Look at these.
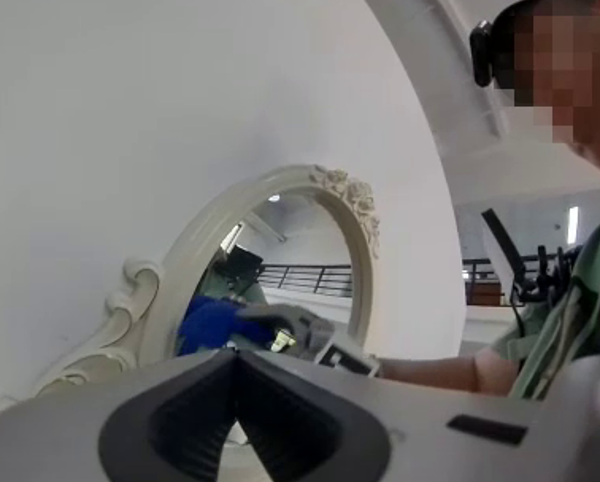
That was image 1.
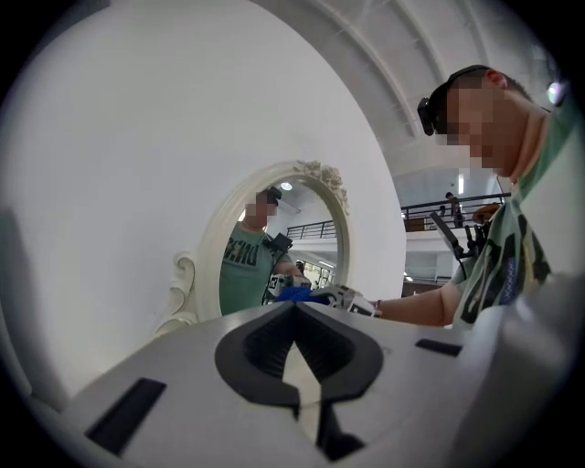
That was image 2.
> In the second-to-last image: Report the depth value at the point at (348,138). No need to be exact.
~66 centimetres
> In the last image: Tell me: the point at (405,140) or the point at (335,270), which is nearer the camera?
The point at (335,270)
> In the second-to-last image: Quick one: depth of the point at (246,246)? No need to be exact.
~42 centimetres
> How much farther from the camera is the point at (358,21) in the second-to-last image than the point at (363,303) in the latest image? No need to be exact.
69 centimetres
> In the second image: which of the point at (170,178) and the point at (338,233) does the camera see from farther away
The point at (338,233)
